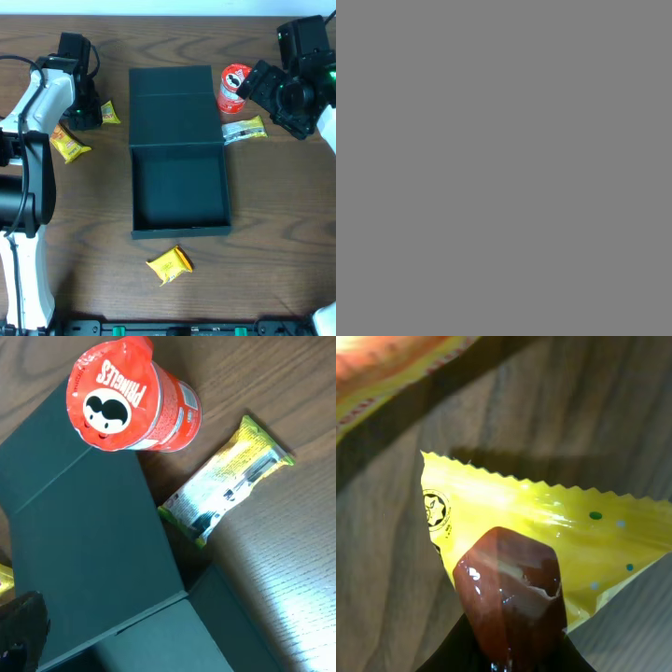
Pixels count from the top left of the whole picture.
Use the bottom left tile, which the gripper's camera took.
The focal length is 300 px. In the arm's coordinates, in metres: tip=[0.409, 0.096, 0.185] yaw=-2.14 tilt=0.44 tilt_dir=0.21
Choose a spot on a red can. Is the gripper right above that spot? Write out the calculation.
Red can: pixel (133, 404)
Going straight down, the gripper lands at: (255, 515)
Gap right in the image: about -0.070 m
Gap up in the image: about 0.085 m
Image right, in the arm's axes = (cos(yaw), sin(yaw)) = (cos(-2.14), sin(-2.14)) = (-0.539, -0.842)
Image up, in the arm's axes = (-sin(yaw), cos(yaw)) = (0.842, -0.539)
Move = gap right * image right + gap up * image up = -0.070 * (-0.539, -0.842) + 0.085 * (0.842, -0.539) = (0.109, 0.013) m
Target = tip + move = (0.409, 0.096) + (0.109, 0.013) = (0.518, 0.109) m
Length of the move = sqrt(0.109^2 + 0.013^2) = 0.110 m
Lined up (within 0.02 m)? 0.110 >= 0.02, so no
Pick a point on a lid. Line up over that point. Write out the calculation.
Lid: pixel (88, 541)
Going straight down, the gripper lands at: (255, 515)
Gap right in the image: about -0.151 m
Gap up in the image: about -0.026 m
Image right, in the arm's axes = (cos(yaw), sin(yaw)) = (cos(-2.14), sin(-2.14)) = (-0.539, -0.842)
Image up, in the arm's axes = (-sin(yaw), cos(yaw)) = (0.842, -0.539)
Move = gap right * image right + gap up * image up = -0.151 * (-0.539, -0.842) + (-0.026) * (0.842, -0.539) = (0.059, 0.141) m
Target = tip + move = (0.409, 0.096) + (0.059, 0.141) = (0.468, 0.237) m
Length of the move = sqrt(0.059^2 + 0.141^2) = 0.153 m
Already lined up (within 0.02 m)? 0.153 >= 0.02, so no
